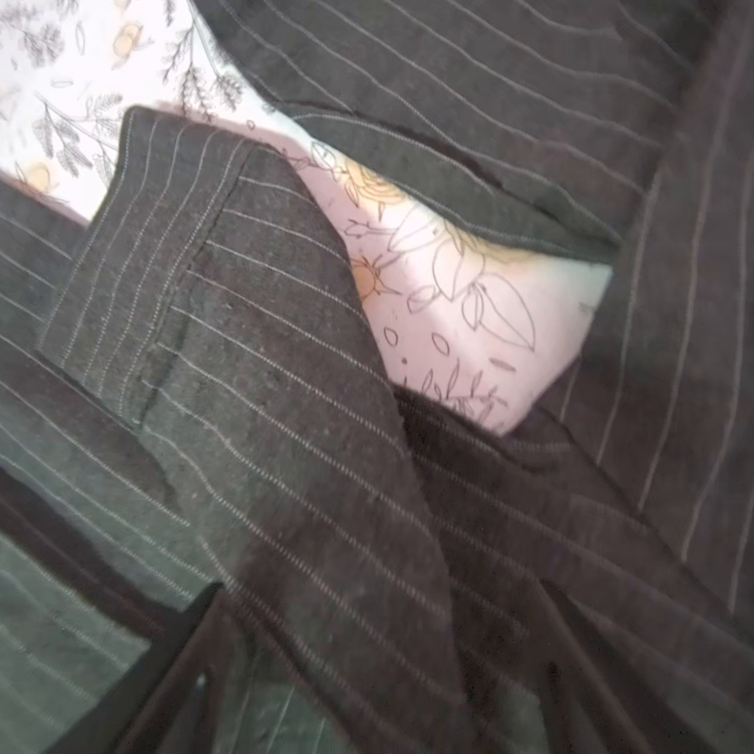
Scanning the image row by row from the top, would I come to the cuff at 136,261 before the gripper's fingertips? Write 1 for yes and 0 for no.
1
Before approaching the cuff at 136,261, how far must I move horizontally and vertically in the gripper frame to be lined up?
left by 7.8 cm / up by 5.4 cm
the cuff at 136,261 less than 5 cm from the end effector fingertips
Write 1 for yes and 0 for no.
0
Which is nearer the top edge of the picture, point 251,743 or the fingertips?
the fingertips
